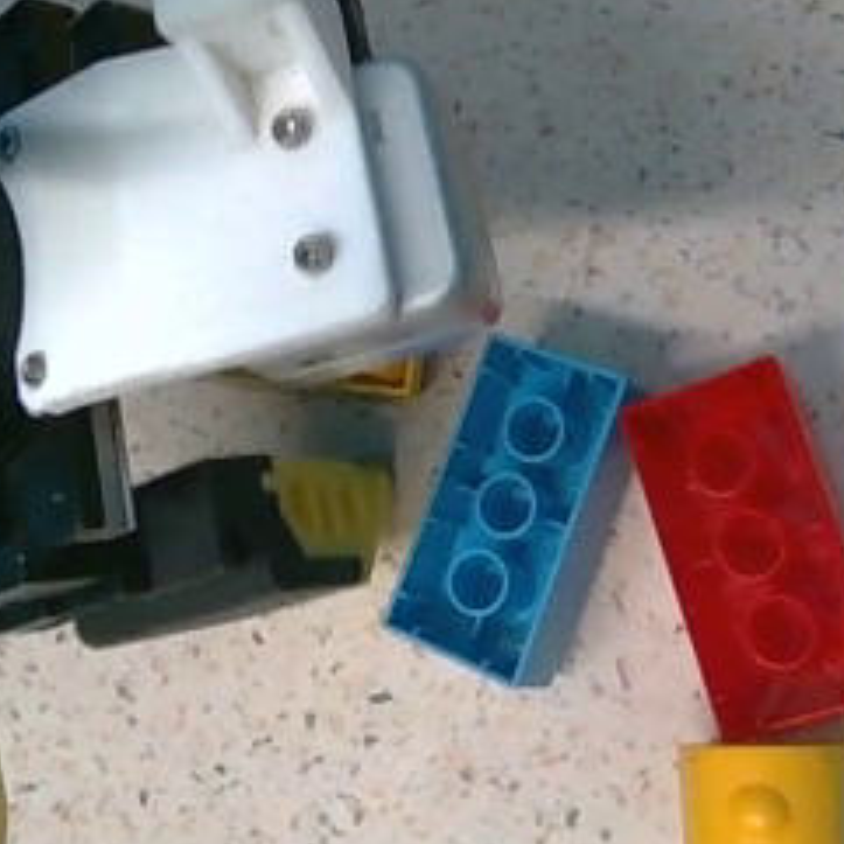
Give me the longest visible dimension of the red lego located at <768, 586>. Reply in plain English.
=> My estimate is 6.3 cm.
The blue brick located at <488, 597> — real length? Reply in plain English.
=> It measures roughly 6.3 cm.
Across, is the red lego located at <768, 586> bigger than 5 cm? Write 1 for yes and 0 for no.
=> 0
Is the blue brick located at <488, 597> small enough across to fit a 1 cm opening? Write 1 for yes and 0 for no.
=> 0
